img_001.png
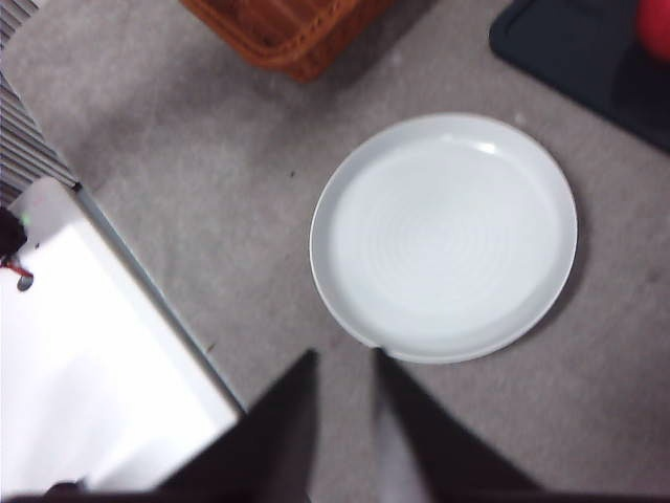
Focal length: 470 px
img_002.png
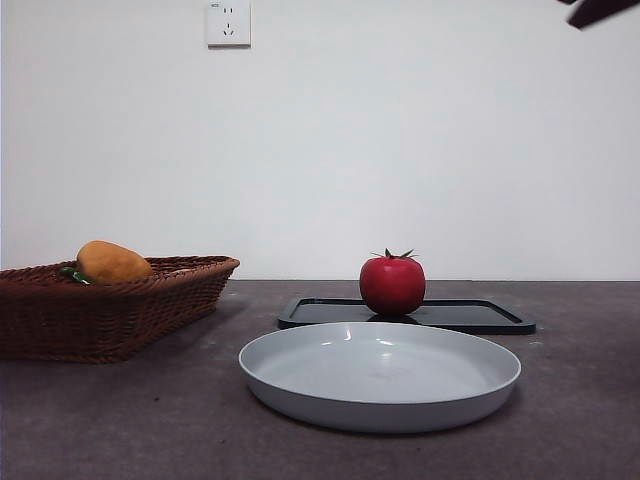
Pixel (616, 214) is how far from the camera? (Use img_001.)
About 0.318 metres.
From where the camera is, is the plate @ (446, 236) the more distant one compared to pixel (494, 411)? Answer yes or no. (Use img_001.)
Yes.
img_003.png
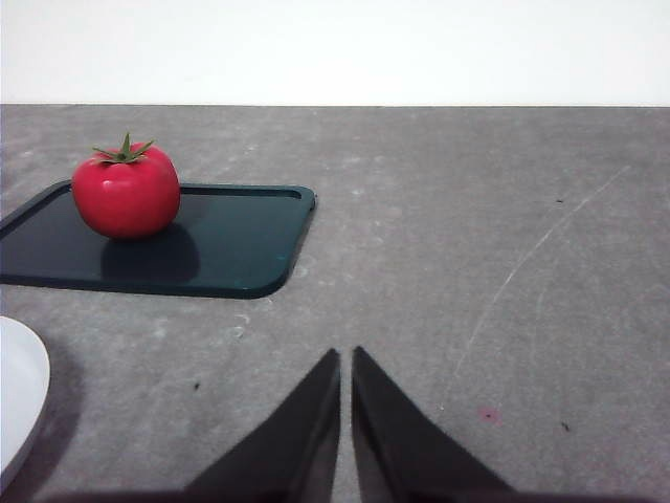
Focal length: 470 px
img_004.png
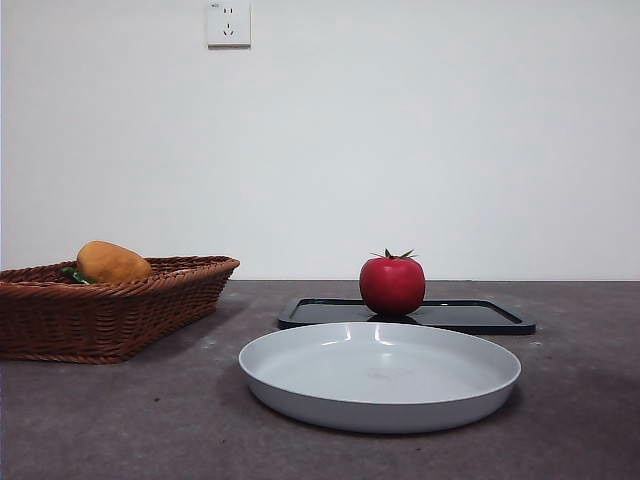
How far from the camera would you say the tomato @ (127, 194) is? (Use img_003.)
About 0.358 metres.
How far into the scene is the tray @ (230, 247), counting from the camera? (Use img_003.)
About 0.378 metres.
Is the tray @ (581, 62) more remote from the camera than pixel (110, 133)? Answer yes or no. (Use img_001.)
No.
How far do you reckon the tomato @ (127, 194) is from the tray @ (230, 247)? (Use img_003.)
About 0.086 metres.
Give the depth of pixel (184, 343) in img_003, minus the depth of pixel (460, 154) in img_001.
-0.069 metres.
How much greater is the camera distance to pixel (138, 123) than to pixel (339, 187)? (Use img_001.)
About 0.116 metres.
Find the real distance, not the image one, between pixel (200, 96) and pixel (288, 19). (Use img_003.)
About 0.177 metres.
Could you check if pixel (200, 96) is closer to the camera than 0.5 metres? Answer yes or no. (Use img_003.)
No.
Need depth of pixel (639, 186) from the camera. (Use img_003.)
About 0.452 metres.
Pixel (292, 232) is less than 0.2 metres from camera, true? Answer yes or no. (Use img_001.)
No.
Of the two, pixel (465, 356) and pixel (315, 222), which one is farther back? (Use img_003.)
Pixel (315, 222).
